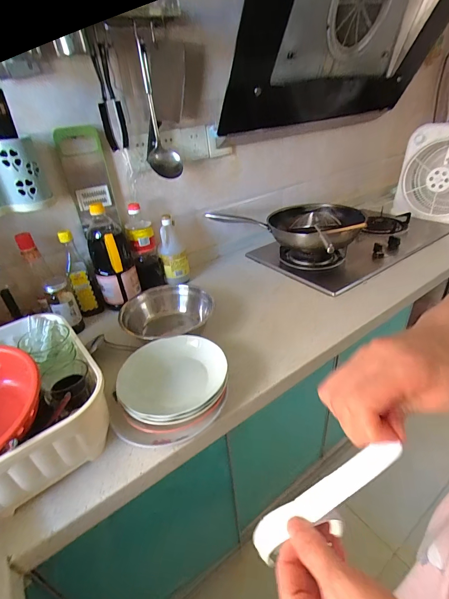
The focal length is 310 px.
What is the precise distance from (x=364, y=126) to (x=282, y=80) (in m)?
0.607

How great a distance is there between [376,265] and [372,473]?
928 mm

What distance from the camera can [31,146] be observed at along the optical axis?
2.115ft

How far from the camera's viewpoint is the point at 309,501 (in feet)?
0.780

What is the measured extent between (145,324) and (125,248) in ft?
0.732

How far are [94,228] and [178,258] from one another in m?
0.246

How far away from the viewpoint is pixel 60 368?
1.831 feet

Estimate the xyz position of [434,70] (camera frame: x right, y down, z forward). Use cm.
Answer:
(93.8, -102.3, 137.3)

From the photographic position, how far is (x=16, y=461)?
0.391m

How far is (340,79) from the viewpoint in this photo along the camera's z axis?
1034mm

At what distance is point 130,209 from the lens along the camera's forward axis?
83.1cm

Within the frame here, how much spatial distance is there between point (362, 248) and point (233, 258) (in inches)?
17.58

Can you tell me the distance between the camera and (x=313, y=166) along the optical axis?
50.94 inches

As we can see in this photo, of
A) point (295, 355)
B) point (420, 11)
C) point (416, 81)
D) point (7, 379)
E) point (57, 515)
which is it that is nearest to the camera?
point (57, 515)

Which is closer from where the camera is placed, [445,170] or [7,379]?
[7,379]

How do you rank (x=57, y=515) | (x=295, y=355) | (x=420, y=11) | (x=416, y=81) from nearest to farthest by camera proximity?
1. (x=57, y=515)
2. (x=295, y=355)
3. (x=420, y=11)
4. (x=416, y=81)

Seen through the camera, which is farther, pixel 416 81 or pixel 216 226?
pixel 416 81

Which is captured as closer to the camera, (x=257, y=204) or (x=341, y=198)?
(x=257, y=204)

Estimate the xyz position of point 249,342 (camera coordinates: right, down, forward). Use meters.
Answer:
(0.059, 0.101, 0.725)

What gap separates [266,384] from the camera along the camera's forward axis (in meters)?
0.612

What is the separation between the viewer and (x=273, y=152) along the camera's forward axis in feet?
3.604

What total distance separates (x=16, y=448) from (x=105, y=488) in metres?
0.157

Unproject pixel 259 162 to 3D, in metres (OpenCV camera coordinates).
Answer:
(0.127, -0.499, 1.116)
